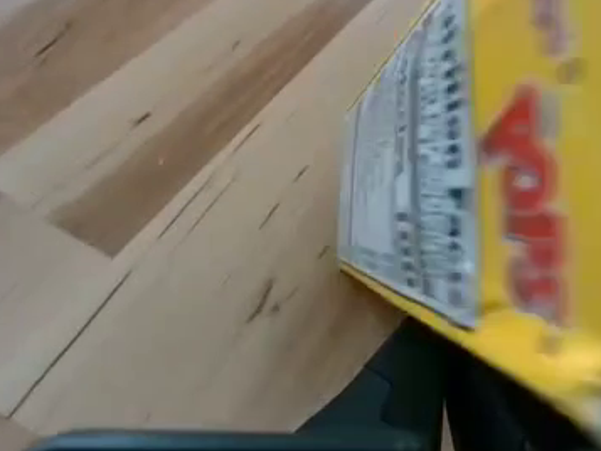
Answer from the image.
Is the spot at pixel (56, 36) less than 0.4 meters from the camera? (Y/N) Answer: Y
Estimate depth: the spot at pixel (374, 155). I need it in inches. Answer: 4.6 inches
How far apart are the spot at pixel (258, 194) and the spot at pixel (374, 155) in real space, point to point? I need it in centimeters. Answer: 5.7 centimeters
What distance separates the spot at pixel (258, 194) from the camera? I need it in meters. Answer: 0.166 meters
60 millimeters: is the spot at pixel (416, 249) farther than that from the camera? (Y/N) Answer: Y
